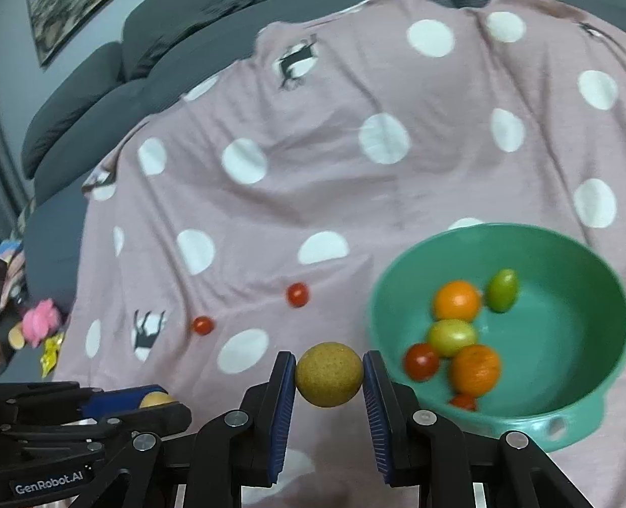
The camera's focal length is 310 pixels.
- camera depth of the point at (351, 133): 0.40 meters.
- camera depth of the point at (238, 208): 0.46 meters.
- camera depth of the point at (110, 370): 0.36 meters.
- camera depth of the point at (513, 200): 0.37 meters.
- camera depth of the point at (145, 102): 0.60 meters.
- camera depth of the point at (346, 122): 0.39 meters.
